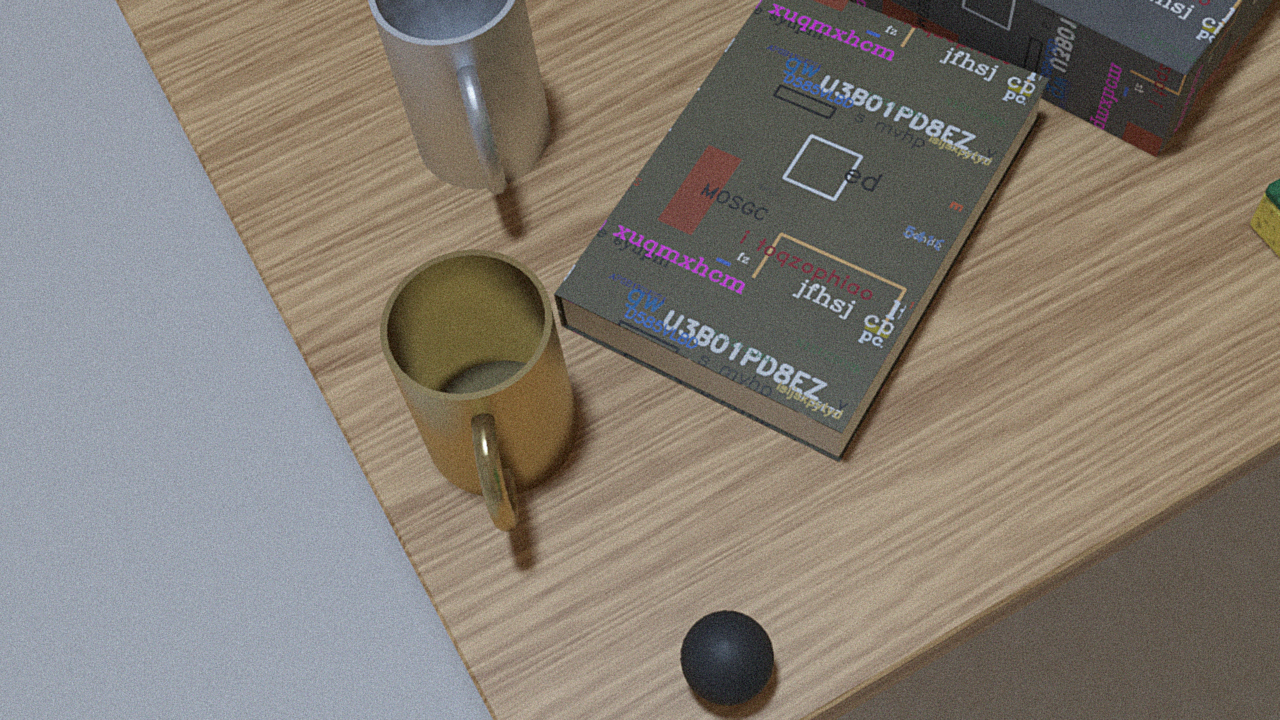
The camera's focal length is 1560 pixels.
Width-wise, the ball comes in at 1.5 inches.
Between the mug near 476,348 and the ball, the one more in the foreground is the ball.
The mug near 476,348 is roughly 2.8 inches across.
